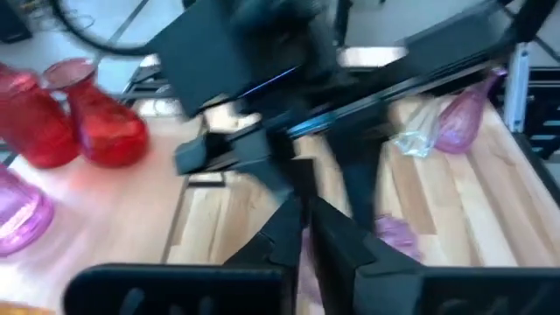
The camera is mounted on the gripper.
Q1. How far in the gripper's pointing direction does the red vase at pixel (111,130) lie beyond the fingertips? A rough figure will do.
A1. 16 centimetres

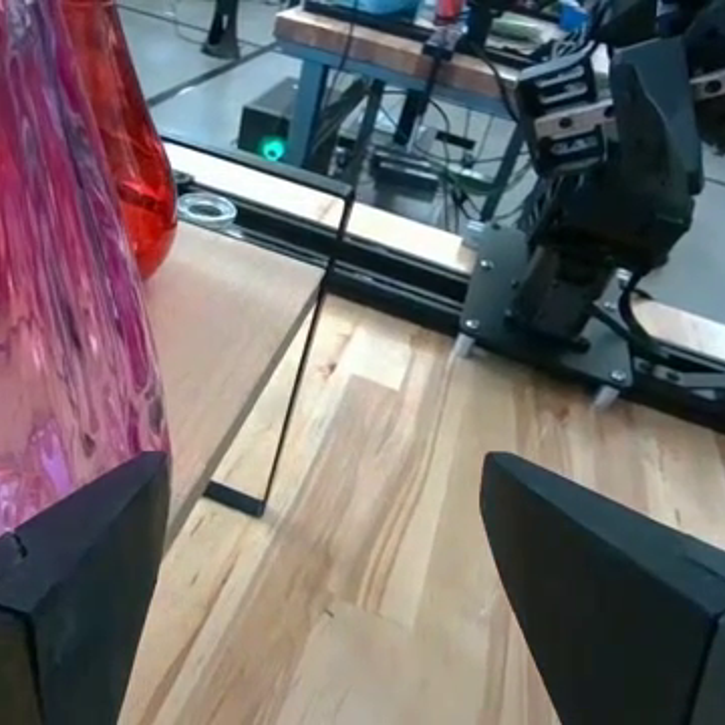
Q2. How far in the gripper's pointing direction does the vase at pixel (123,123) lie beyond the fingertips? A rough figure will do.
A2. 10 centimetres

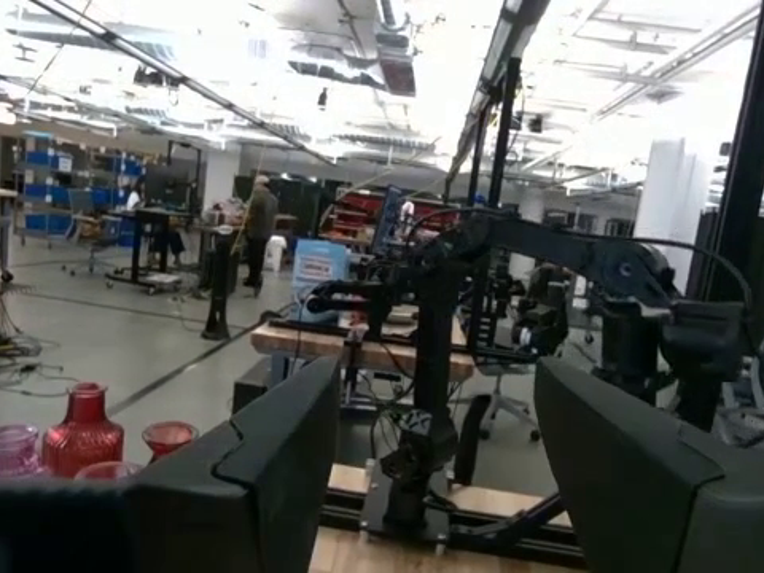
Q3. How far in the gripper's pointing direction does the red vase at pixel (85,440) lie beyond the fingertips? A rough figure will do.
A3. 25 centimetres

